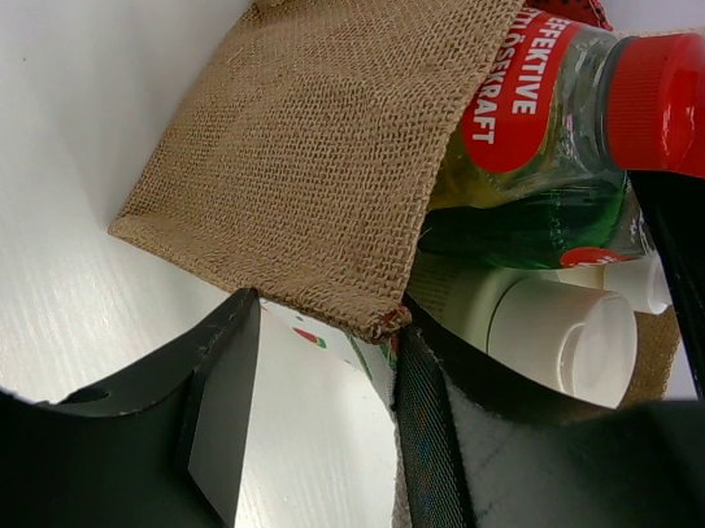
What lateral offset do the fingertips have to make up to be aligned with the red cap at [667, 88]?
[1] 7 cm to the right
[2] 7 cm to the left
1
Check the distance from my fingertips to the white cap at [564, 335].
[1] 14 cm
[2] 5 cm
[3] 8 cm
[4] 3 cm
3
